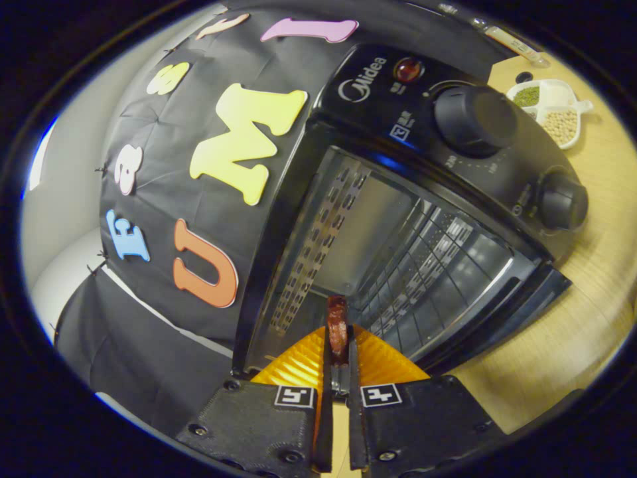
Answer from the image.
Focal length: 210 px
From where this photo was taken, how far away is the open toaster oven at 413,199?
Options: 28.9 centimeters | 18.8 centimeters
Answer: 28.9 centimeters
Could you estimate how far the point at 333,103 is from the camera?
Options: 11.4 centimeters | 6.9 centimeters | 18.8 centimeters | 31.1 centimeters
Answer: 6.9 centimeters
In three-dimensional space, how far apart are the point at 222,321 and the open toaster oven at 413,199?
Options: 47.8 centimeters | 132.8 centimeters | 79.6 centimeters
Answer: 79.6 centimeters
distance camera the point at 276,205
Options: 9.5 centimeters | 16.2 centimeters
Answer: 9.5 centimeters
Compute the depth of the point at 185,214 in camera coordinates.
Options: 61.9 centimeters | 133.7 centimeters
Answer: 61.9 centimeters
